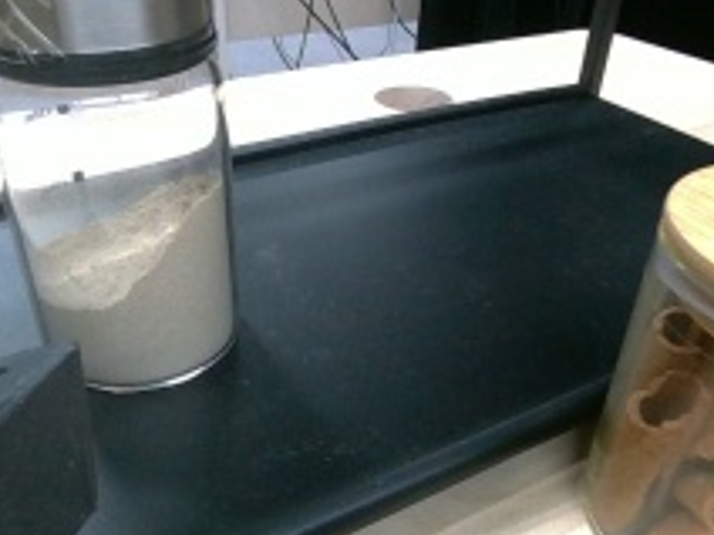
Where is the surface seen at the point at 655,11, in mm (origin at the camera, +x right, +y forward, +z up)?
(403, 1000, 344)

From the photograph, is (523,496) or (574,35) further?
(574,35)

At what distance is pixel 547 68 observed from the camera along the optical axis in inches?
22.49

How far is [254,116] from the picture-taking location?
45.8cm

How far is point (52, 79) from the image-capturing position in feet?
0.636

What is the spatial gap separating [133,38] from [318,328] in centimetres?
12.0

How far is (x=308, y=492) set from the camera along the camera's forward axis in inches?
7.69

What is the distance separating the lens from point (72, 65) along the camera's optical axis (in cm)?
19.1

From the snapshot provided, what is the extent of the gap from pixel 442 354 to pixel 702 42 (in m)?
0.856

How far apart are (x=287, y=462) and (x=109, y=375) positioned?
0.223ft

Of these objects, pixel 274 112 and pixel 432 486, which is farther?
pixel 274 112

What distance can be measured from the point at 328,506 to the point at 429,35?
1.210m

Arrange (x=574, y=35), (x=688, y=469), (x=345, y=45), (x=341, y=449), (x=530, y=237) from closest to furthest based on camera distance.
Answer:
(x=688, y=469), (x=341, y=449), (x=530, y=237), (x=574, y=35), (x=345, y=45)

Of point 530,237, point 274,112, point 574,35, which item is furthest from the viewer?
point 574,35

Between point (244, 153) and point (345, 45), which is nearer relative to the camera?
point (244, 153)

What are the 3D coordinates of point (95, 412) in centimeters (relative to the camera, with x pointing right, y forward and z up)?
(-8.1, 22.7, -4.5)

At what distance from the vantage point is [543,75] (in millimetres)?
559

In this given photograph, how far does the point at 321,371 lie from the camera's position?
0.815 feet

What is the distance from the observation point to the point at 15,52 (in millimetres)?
191

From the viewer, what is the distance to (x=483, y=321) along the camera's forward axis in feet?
0.905

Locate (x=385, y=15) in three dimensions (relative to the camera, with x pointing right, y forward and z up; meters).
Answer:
(0.078, 1.999, 0.672)

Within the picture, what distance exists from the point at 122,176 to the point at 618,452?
157 millimetres

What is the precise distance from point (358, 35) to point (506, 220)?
1.755m
